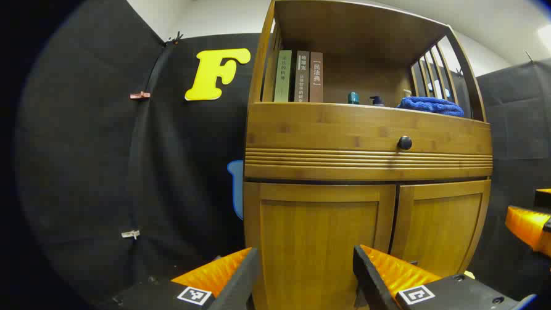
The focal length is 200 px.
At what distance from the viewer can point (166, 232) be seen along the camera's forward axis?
0.782 m

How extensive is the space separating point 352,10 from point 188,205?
103.8 centimetres

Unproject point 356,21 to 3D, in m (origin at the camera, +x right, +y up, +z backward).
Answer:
(0.239, 0.494, -0.455)

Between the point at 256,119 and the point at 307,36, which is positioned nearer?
the point at 256,119

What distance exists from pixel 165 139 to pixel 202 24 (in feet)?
2.660

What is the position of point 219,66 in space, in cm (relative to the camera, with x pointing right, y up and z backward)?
(-27.7, 46.6, -82.4)

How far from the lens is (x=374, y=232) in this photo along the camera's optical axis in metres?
0.312

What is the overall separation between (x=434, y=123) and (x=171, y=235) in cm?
108.6

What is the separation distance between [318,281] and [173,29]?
59.40 inches

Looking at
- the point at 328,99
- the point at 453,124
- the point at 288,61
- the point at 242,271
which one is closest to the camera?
the point at 242,271

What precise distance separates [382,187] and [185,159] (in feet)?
2.524

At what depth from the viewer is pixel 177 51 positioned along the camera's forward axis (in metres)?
0.846

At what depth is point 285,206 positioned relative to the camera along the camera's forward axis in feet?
1.115

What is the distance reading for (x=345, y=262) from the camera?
1.043 feet

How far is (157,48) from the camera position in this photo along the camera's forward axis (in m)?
0.810

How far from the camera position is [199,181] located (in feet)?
2.618

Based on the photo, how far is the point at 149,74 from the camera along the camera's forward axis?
2.640 feet

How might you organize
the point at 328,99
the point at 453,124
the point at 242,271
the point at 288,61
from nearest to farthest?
the point at 242,271 < the point at 453,124 < the point at 288,61 < the point at 328,99

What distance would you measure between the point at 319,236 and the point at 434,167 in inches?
10.73

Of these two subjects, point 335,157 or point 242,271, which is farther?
point 335,157

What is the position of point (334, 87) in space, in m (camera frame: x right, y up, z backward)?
(0.222, 0.304, -0.705)

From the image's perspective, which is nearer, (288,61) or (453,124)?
(453,124)

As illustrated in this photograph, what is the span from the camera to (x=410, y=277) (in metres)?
0.072
